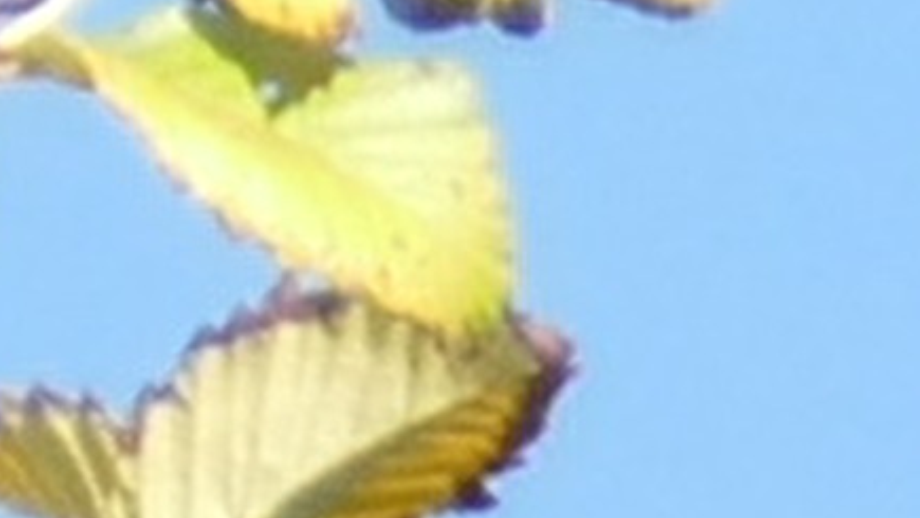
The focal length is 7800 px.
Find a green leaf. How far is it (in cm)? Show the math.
Pixel: (322, 159)
Opposite edges: (45, 39), (512, 252)
Apparent size = √((512 - 45)² + (252 - 39)²) = 513 px
True size ≈ 5.8 cm
Depth = focal length × true size / apparent size = 7800 × 5.8 / 513 = 88.2 cm
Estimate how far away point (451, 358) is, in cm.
86.3
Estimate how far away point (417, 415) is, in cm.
86.7
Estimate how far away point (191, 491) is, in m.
0.881
